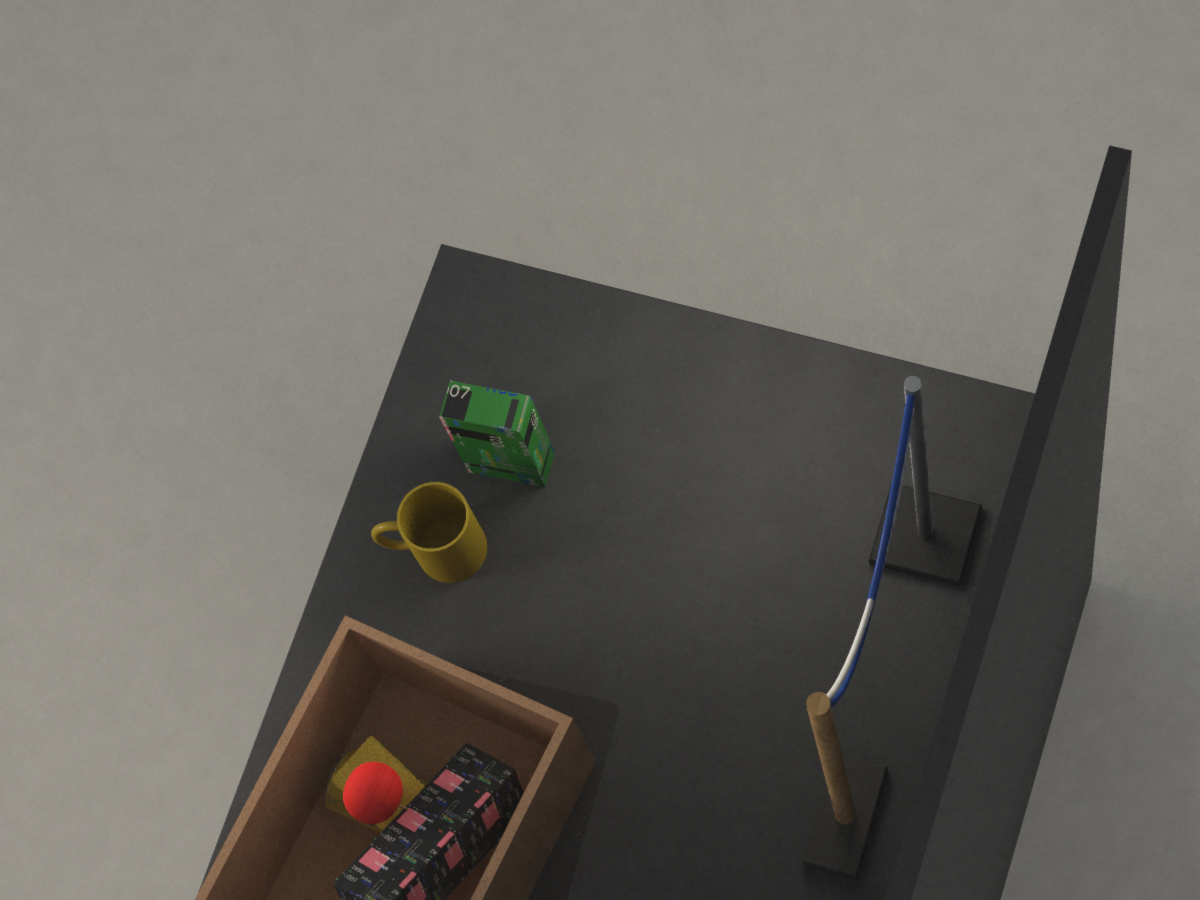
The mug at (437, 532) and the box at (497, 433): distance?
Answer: 0.18 meters
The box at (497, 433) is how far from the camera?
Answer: 2.84 meters
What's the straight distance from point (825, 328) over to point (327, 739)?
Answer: 1.12 meters
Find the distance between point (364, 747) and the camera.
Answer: 2.79 meters
